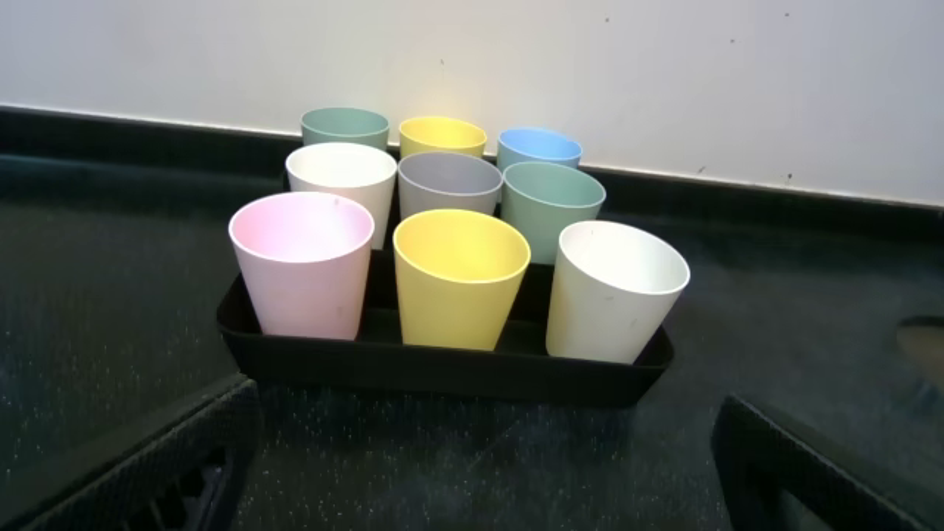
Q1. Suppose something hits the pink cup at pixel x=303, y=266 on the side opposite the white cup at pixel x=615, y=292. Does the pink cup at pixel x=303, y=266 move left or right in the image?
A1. right

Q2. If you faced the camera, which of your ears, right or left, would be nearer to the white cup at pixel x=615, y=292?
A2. left

